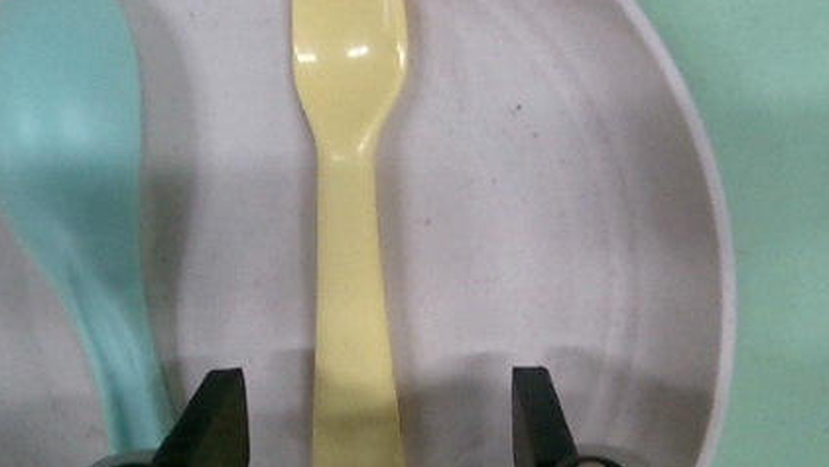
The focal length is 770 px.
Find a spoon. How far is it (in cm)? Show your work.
Position in the image: (69, 184)
Edge pixels: (7, 220), (140, 207)
Size in the image = √((140 − 7)² + (220 − 207)²) = 134 px
Physical size ≈ 2.7 cm
Depth = focal length × physical size / size in the image = 770 × 2.7 / 134 = 15.5 cm
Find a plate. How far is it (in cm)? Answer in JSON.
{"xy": [581, 219], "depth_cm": 17.3}
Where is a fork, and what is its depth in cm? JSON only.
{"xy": [351, 219], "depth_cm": 16.7}
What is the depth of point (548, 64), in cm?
17.1
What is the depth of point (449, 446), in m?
0.174
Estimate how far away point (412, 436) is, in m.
0.174
